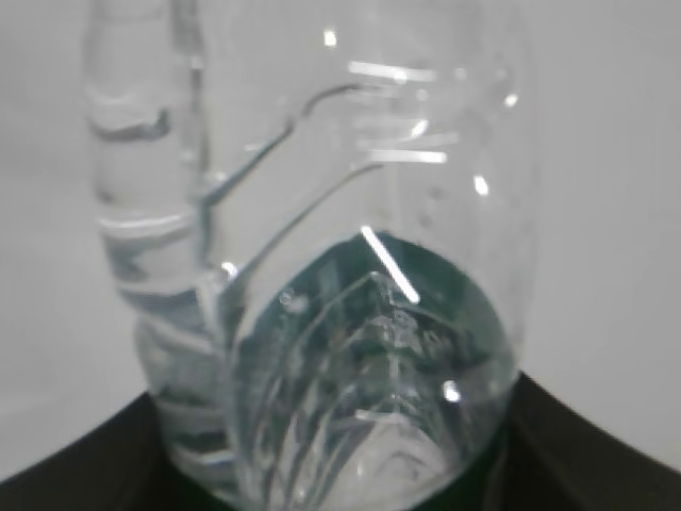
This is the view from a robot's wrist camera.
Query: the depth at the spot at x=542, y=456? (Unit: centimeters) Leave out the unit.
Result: 7.0
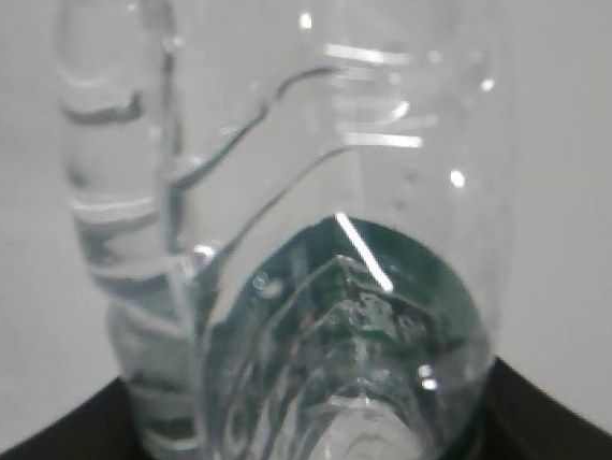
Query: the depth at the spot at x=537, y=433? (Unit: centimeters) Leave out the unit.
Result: 7.2
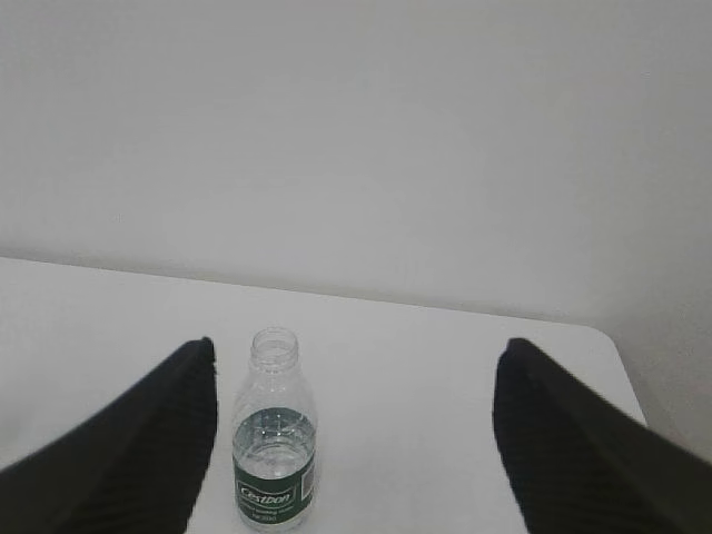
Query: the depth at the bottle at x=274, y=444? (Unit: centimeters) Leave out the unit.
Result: 35.7
